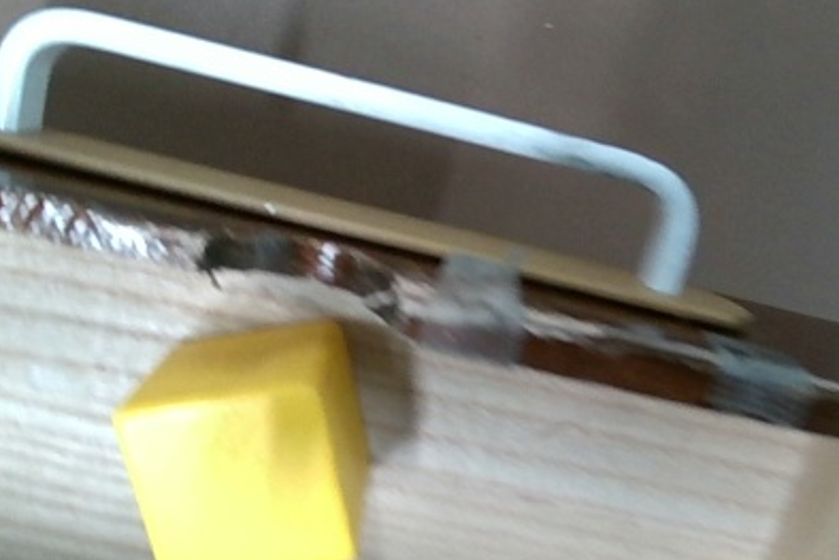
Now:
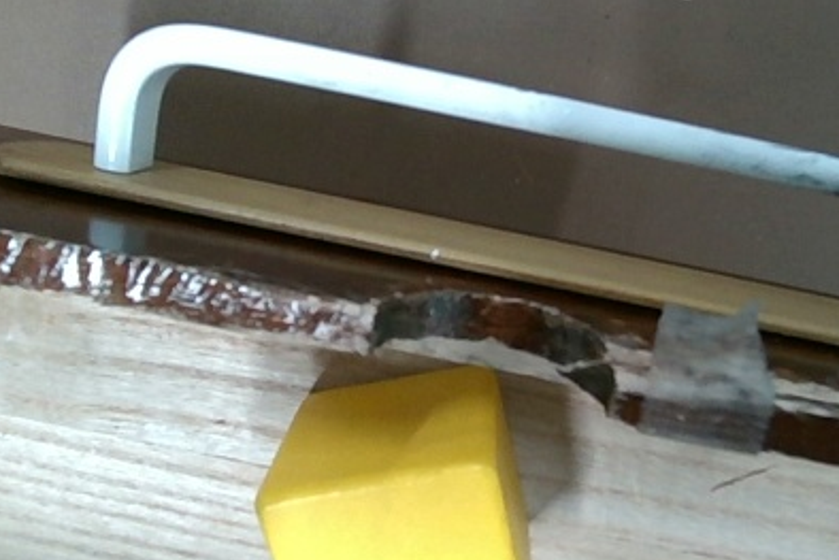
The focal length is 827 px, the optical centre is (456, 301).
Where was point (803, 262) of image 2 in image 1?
hidden
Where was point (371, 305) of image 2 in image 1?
[201, 235]
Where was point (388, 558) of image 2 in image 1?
[226, 468]
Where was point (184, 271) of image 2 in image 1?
[45, 199]
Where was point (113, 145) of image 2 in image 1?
[4, 108]
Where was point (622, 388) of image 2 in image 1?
[407, 314]
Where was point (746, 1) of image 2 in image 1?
[599, 30]
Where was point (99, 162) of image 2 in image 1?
out of view
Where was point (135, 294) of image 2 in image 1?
[4, 216]
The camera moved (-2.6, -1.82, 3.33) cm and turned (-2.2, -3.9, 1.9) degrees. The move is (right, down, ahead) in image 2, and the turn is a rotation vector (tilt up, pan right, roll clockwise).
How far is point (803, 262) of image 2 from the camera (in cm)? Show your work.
Same point in image 1: hidden, so can't triangulate
Estimated depth ≈ 31.7 cm
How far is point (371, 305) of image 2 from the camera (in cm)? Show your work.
Same point in image 1: (201, 235)
Lens distortion: small
With the camera's turn undone = (201, 235) rotated by (2.2, 3.9, -1.9) degrees = (258, 212)
Shift in x = 258 - 371 = -113 px
Pixels from centre = 258 - 456 = -198 px
Depth = (focal length · move right - pixels from centre · move ahead) / shift = (827 · (-2.6) - (-198) · 3.33) / (-113) = (-2150.2 - (-659.34)) / (-113) = -1490.86 / (-113) = 13.2 cm
